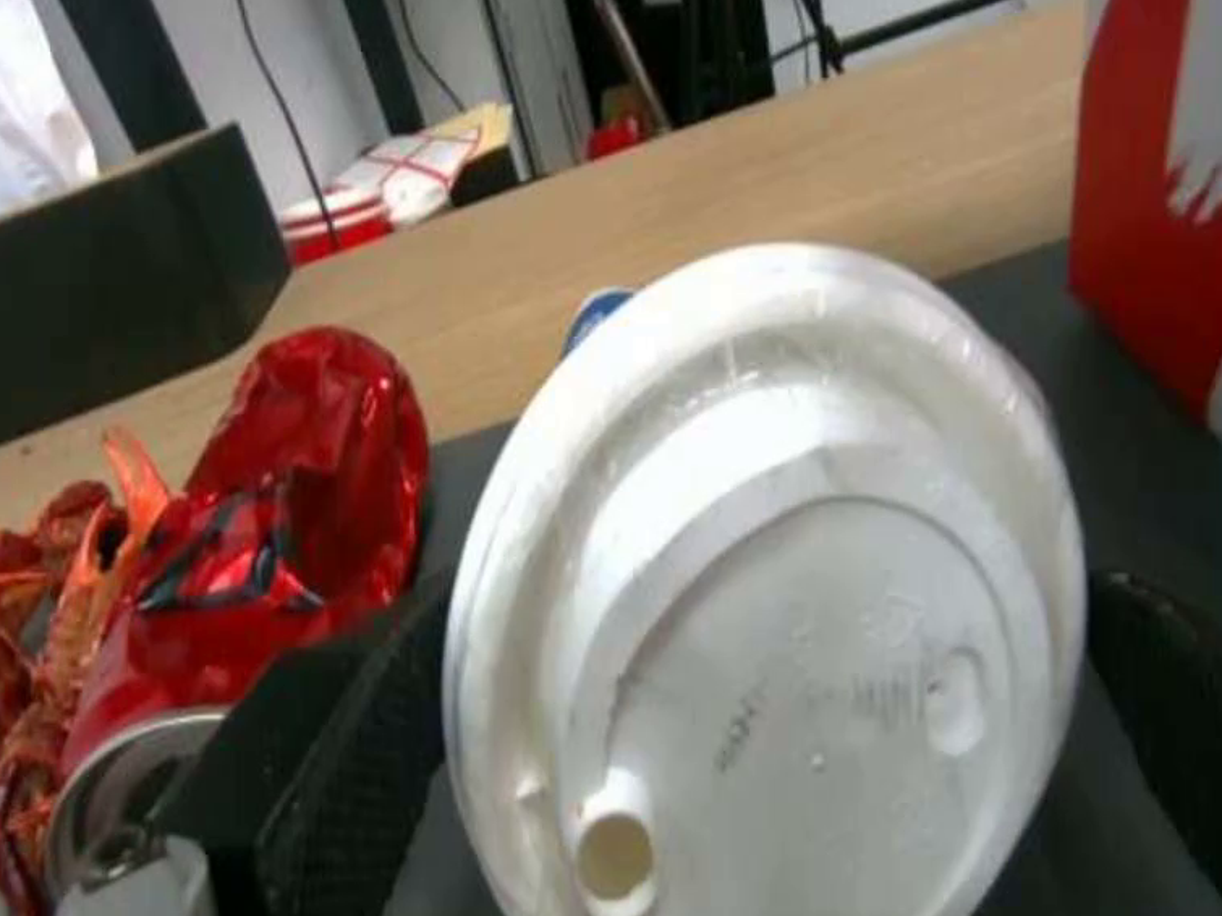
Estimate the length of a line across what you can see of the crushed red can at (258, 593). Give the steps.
Actual span ≈ 12.8 cm
Opposite edges: (134, 809), (393, 359)
Span in pixels = √((393 − 134)² + (809 − 359)²) = 519 px
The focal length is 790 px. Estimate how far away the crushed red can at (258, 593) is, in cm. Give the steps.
Distance = focal length × actual span ÷ span in pixels = 790 × 12.8 ÷ 519 = 19.5 cm
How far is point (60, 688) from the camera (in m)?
0.206
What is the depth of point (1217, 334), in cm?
16.5
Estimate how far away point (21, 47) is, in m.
0.405
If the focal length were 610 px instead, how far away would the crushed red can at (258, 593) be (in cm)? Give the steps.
Distance = focal length × actual span ÷ span in pixels = 610 × 12.8 ÷ 519 = 15.0 cm
